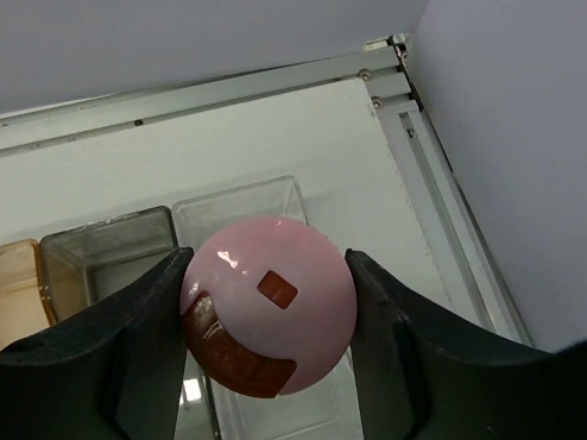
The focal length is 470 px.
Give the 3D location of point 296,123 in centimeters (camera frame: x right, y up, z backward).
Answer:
(0.2, 8.0, -38.1)

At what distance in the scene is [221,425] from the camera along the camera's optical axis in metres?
0.30

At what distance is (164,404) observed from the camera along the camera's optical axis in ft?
0.34

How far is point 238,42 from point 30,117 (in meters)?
0.19

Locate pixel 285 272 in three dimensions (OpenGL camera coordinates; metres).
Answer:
(-0.002, -0.013, -0.119)

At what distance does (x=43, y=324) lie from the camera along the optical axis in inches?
12.51

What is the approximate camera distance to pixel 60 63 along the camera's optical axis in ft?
1.08

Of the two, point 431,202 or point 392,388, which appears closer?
point 392,388

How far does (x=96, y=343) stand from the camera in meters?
0.07

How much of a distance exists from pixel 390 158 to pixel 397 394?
0.31 m

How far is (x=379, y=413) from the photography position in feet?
0.31

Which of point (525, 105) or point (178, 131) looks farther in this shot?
point (178, 131)

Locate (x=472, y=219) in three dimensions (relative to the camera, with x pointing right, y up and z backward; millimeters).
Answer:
(148, 1, -396)

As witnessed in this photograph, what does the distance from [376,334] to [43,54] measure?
0.33 m

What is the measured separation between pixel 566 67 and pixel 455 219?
0.482ft

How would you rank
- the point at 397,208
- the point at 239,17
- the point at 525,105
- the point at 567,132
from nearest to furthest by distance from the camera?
the point at 567,132 → the point at 525,105 → the point at 239,17 → the point at 397,208

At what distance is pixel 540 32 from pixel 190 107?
0.860ft

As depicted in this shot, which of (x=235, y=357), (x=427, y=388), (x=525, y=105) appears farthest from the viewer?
(x=525, y=105)

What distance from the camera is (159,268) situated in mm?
124

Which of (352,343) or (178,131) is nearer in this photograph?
(352,343)

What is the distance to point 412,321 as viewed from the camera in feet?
0.29

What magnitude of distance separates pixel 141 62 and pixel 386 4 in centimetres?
20.2

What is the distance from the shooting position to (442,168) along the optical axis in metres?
0.40
